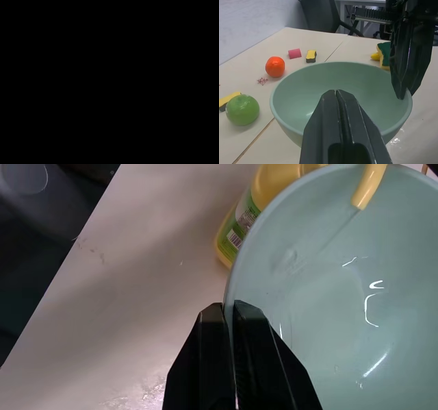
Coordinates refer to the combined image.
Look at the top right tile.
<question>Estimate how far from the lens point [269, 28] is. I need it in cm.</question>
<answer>81.4</answer>
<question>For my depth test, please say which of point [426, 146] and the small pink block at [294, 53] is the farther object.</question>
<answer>small pink block at [294, 53]</answer>
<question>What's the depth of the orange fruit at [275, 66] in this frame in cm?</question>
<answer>48.8</answer>
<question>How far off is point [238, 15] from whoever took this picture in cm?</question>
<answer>65.8</answer>
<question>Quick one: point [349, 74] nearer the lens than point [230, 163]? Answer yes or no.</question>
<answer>yes</answer>
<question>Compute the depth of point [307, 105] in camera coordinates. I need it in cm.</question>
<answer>20.6</answer>
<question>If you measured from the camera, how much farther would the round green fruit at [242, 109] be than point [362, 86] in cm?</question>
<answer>11.9</answer>
